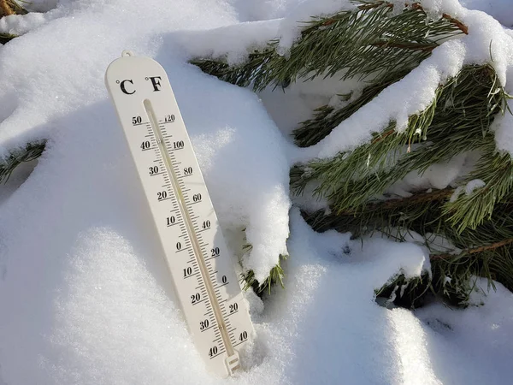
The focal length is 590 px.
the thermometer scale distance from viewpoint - 34.5 centimeters
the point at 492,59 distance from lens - 32.8 centimeters
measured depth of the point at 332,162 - 35.5 centimeters
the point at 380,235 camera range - 39.5 centimeters
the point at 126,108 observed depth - 34.0 centimeters
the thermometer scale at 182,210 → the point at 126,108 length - 6.7 centimeters
